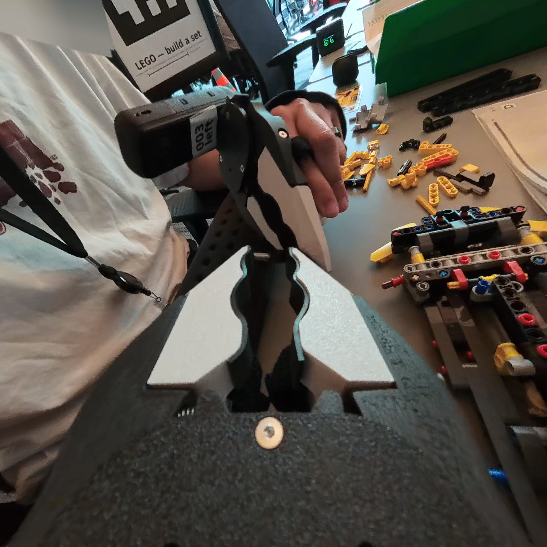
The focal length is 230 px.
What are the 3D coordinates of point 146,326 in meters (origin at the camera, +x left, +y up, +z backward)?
(0.149, -0.061, -0.270)

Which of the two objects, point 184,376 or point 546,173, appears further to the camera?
point 546,173

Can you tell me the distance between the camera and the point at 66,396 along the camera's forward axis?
0.221 metres

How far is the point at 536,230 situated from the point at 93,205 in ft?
1.366

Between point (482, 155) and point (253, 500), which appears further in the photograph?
point (482, 155)

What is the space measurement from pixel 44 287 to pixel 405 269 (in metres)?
0.312

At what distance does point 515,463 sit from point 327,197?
17.7 centimetres

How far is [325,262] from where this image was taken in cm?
16.5

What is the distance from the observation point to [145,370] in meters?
0.066

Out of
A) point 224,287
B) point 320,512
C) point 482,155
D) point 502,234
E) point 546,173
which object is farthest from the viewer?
point 482,155

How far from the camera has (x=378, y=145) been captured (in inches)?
12.39

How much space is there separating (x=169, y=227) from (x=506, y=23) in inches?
20.99

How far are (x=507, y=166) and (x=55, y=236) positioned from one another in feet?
1.463

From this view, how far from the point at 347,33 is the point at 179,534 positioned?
1129 mm

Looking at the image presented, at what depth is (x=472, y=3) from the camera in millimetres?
289

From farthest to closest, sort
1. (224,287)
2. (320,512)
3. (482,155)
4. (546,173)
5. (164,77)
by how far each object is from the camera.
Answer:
(164,77)
(482,155)
(546,173)
(224,287)
(320,512)

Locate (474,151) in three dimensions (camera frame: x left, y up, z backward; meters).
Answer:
(-0.216, 0.131, -0.248)

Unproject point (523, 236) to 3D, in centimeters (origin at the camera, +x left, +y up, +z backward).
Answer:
(-16.4, 2.4, -15.1)

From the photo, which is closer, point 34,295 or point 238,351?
point 238,351

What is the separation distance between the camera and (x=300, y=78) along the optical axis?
2.904 metres

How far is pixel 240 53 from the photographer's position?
100.61 inches

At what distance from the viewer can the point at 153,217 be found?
0.332m

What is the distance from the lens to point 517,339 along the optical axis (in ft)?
0.401
